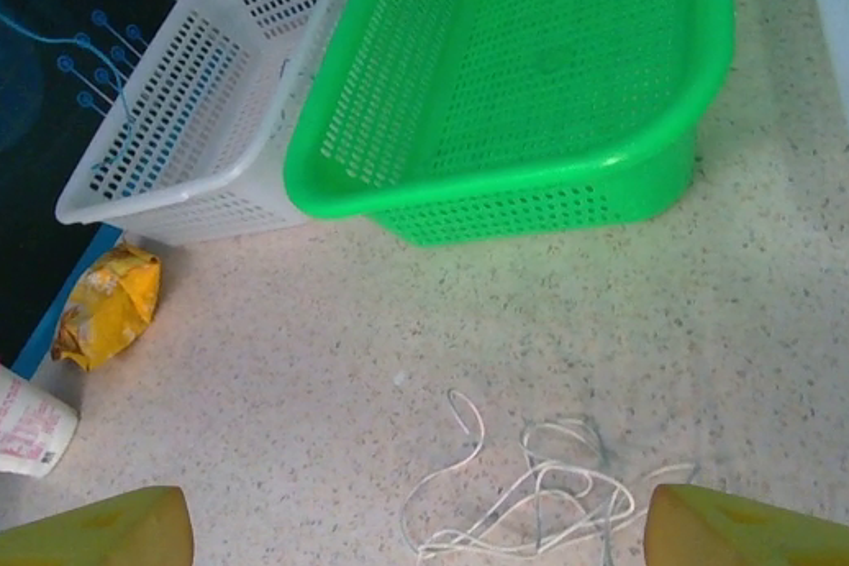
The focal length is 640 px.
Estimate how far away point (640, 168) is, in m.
0.303
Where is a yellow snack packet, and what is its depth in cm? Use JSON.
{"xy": [107, 314], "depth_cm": 55.6}
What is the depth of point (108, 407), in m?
0.551
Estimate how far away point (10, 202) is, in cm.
70.3
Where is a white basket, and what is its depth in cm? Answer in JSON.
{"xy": [217, 89], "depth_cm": 70.2}
